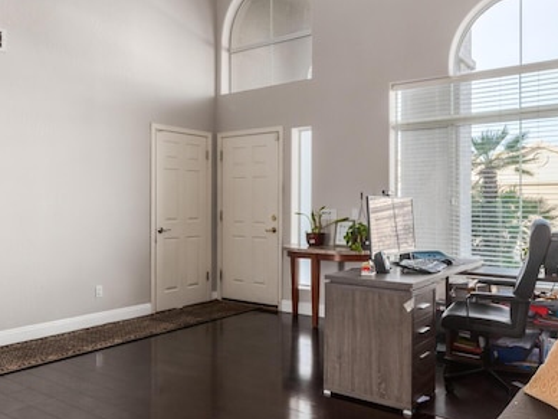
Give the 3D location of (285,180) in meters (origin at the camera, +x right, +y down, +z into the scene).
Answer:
(0.08, -0.32, 5.69)

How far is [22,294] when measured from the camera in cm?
463

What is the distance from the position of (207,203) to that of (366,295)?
3544mm

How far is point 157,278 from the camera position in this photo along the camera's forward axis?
5.69 metres

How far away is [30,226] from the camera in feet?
15.4

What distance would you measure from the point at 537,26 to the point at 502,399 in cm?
300

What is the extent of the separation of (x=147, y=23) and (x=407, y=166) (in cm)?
315

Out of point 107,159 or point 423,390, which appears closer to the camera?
point 423,390

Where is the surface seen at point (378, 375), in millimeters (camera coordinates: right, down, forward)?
(600, 987, 2992)

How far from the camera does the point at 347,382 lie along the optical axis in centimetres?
313

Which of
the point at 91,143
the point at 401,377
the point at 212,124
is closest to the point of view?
the point at 401,377

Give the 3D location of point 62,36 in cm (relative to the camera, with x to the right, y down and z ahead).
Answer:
(-198, -159, 490)

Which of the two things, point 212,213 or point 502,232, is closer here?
point 502,232

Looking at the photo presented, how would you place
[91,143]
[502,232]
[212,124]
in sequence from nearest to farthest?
[502,232]
[91,143]
[212,124]

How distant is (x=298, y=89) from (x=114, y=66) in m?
1.88

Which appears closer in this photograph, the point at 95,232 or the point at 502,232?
the point at 502,232

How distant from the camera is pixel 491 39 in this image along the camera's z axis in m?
4.34

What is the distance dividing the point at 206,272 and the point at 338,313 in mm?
3333

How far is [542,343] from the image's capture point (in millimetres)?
3510

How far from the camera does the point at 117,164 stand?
210 inches

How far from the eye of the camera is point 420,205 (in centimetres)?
474

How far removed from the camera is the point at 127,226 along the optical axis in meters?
5.44

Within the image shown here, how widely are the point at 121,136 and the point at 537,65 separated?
398 centimetres
